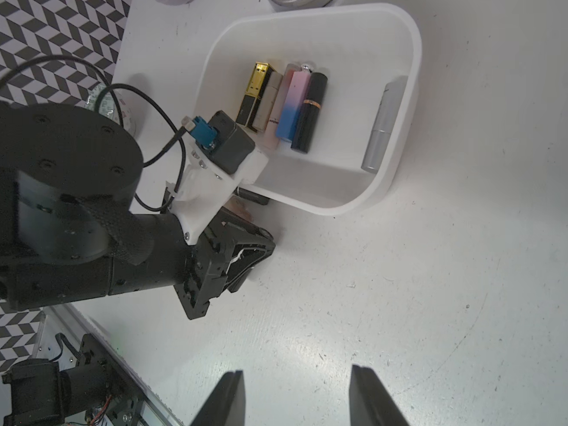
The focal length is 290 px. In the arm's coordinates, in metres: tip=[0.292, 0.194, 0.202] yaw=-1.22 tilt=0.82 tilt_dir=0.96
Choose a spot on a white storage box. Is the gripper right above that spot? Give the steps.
White storage box: pixel (358, 44)
Where the gripper would land: (396, 315)
Gap right in the picture: about -0.014 m
Gap up in the picture: about 0.235 m
Picture right, in the arm's axes = (cos(yaw), sin(yaw)) = (cos(-1.22), sin(-1.22)) = (0.344, -0.939)
Picture up, in the arm's axes = (-sin(yaw), cos(yaw)) = (0.939, 0.344)
Move = gap right * picture right + gap up * picture up = -0.014 * (0.344, -0.939) + 0.235 * (0.939, 0.344) = (0.216, 0.094) m
Target = tip + move = (0.292, 0.194) + (0.216, 0.094) = (0.508, 0.288) m
Distance to move = sqrt(0.216^2 + 0.094^2) = 0.236 m
Lined up (within 0.02 m)? 0.236 >= 0.02, so no
